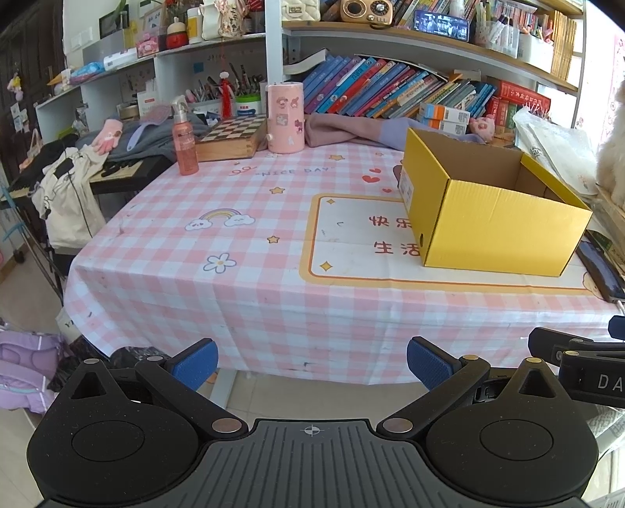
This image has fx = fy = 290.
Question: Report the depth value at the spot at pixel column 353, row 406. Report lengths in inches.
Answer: I'd say 37.0 in.

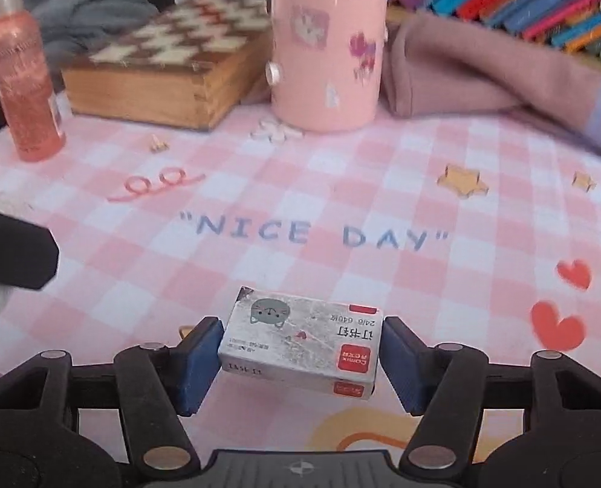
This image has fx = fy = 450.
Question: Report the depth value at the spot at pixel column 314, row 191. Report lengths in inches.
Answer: I'd say 11.0 in.

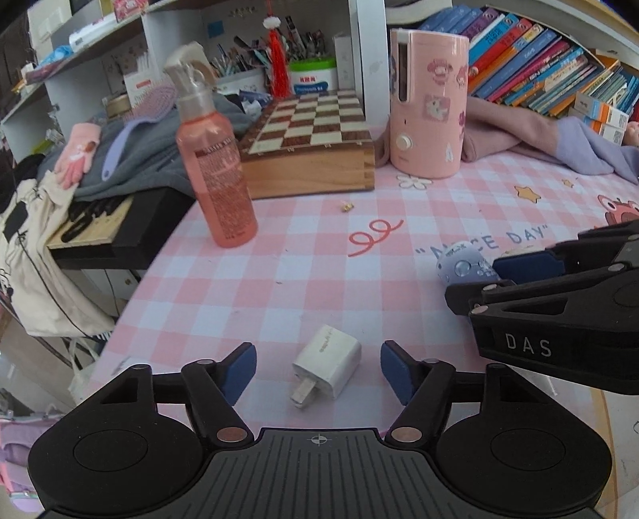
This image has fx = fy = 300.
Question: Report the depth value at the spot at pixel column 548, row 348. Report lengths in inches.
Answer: I'd say 2.7 in.

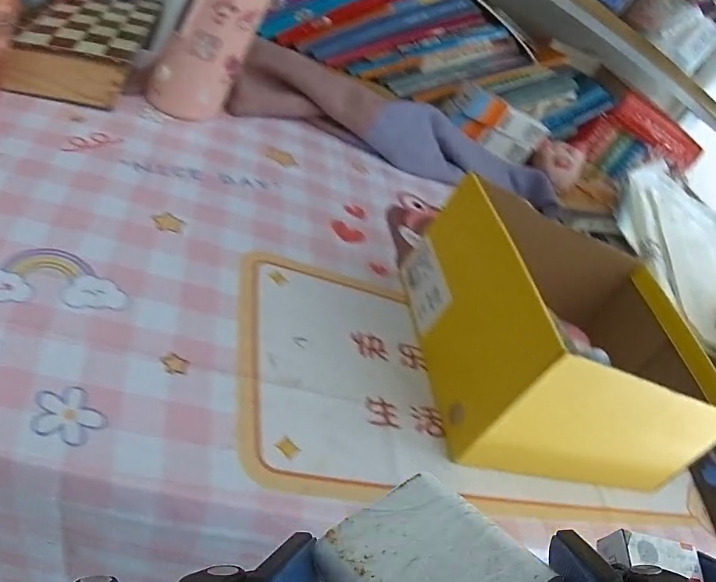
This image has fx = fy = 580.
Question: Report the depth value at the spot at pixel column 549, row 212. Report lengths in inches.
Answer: I'd say 33.2 in.

